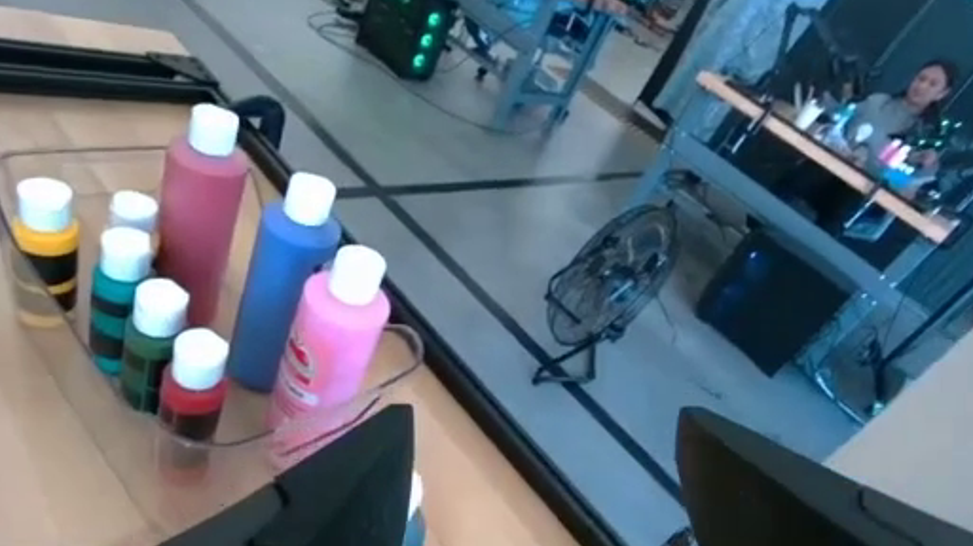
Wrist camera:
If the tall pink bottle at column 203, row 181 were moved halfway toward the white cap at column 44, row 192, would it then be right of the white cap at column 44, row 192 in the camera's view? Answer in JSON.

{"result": "yes"}

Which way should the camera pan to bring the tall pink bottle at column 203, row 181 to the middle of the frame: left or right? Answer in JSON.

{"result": "left"}

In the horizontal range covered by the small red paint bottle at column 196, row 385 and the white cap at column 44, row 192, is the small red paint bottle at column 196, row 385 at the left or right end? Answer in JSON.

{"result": "right"}

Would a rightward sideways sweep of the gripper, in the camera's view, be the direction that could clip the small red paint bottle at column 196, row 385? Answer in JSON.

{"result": "no"}

